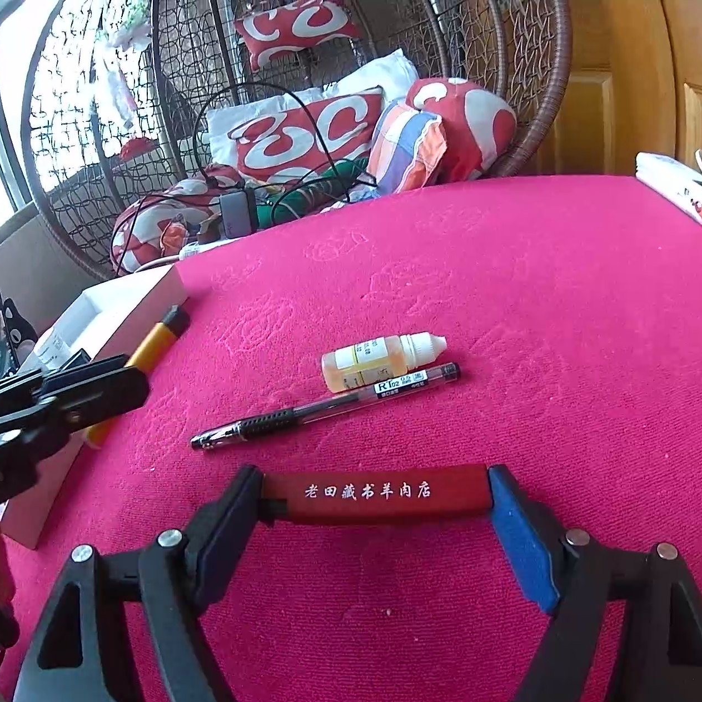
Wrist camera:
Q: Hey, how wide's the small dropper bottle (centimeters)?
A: 2.0
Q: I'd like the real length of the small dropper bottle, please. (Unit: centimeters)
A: 6.2
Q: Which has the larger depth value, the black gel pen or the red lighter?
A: black gel pen
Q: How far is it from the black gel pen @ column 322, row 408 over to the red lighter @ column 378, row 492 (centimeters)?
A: 6.5
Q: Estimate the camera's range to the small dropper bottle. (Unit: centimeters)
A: 16.0
